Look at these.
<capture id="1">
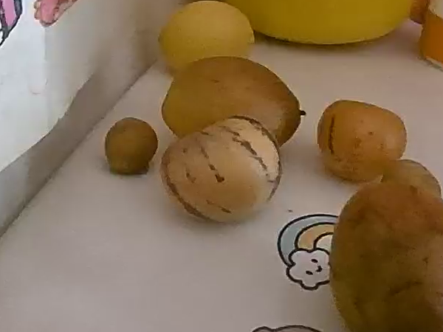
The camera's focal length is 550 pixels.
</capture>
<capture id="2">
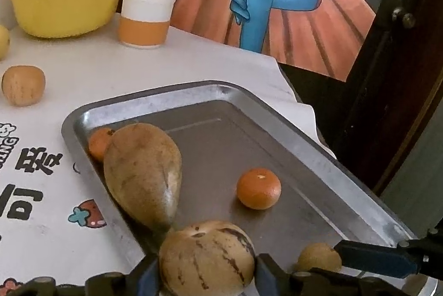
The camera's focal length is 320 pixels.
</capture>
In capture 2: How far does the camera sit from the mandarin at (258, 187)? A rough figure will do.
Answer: 23 centimeters
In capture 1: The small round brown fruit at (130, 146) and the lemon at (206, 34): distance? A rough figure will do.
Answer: 12 centimeters
